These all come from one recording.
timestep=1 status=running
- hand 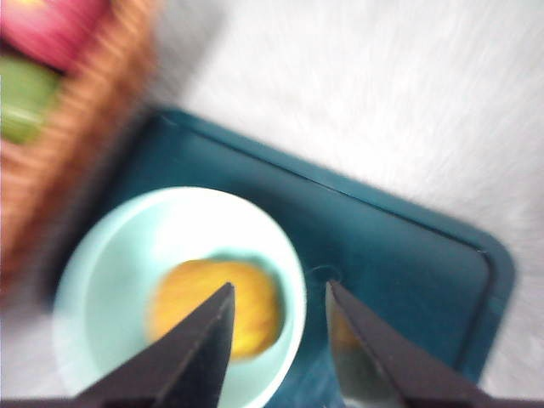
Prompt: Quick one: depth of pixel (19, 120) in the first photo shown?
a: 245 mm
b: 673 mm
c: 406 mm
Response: a

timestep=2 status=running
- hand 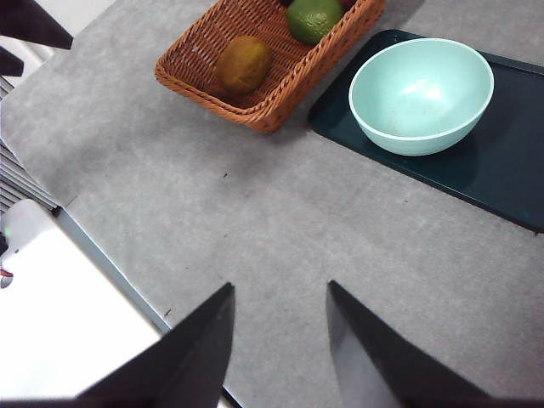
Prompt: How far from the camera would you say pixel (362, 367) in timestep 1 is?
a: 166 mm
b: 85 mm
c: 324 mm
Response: b

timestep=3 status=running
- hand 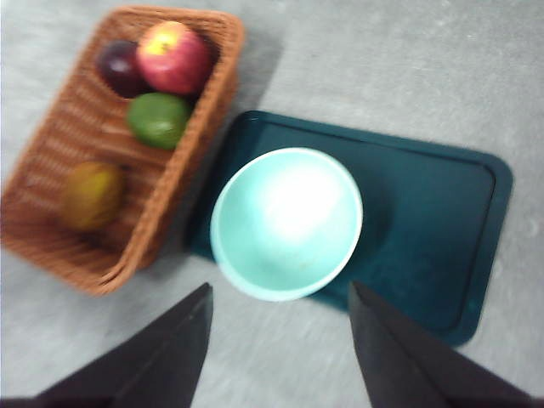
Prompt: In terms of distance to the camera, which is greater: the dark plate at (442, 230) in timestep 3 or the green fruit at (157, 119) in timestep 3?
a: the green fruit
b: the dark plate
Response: a

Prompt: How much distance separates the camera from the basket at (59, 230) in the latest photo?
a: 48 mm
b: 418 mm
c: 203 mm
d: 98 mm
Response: b

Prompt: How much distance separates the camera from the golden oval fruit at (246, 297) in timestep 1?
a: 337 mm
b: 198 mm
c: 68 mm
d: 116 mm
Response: b

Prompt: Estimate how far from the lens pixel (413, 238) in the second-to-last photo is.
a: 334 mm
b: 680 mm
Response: a

